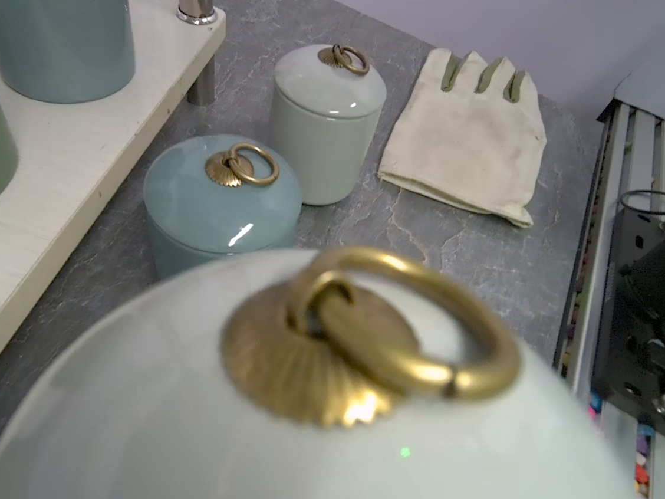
Prompt: Depth to point (99, 263), please. Report lengths in cm. Digits only.
Response: 22.9

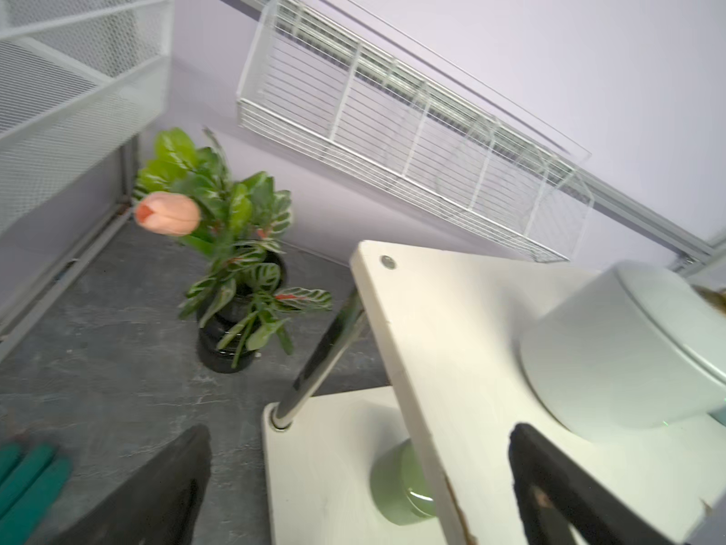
Prompt: Depth to the top board at pixel (456, 330), please. Report lengths in cm. Digits only.
Response: 19.7

